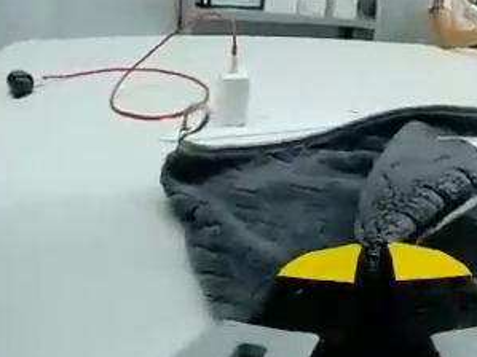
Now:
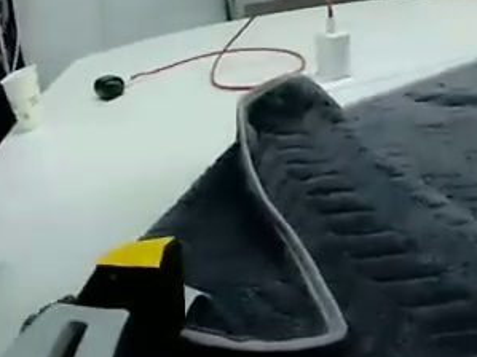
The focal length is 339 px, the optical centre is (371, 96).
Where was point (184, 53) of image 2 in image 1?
[97, 62]
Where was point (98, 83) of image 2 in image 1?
[10, 77]
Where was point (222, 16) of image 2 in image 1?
[174, 27]
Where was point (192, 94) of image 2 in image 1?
[88, 111]
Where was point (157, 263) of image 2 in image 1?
on the gripper
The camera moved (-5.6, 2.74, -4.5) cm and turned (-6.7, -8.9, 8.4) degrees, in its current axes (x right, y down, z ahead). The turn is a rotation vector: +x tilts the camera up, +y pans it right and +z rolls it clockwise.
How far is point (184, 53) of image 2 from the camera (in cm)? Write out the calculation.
Same point in image 1: (97, 62)
Lens distortion: too large to triangulate
Depth ≈ 59.2 cm
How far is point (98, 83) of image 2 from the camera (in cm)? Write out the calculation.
Same point in image 1: (10, 77)
Lens distortion: too large to triangulate
Depth ≈ 38.9 cm
